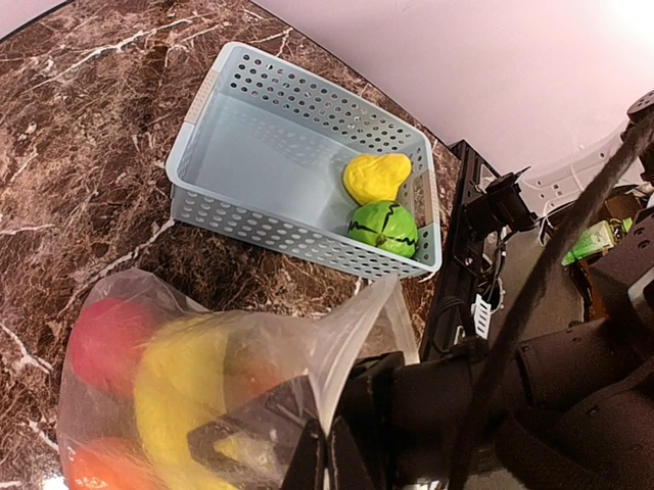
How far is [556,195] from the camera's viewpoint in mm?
371

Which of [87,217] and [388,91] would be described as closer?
[87,217]

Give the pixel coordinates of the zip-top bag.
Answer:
(347, 327)

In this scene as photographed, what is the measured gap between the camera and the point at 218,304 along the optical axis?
12.82 inches

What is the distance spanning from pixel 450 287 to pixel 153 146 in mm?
437

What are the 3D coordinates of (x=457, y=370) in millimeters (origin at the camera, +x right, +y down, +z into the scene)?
(56, 50, 128)

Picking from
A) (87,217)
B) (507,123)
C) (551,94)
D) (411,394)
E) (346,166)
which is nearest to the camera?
(411,394)

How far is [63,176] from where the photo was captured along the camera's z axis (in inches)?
11.31

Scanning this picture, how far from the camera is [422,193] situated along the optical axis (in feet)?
1.394

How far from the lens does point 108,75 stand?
34.7 cm

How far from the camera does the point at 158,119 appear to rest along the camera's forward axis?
0.362 metres

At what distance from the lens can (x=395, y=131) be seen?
1.483ft

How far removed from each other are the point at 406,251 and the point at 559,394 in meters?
0.273

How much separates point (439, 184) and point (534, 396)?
51.3 centimetres

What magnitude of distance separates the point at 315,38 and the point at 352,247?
0.499m

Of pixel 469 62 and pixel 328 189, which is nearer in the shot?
pixel 328 189

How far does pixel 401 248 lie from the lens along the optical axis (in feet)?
1.195

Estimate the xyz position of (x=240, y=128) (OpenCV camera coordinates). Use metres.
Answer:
(-0.095, -0.146, 0.409)
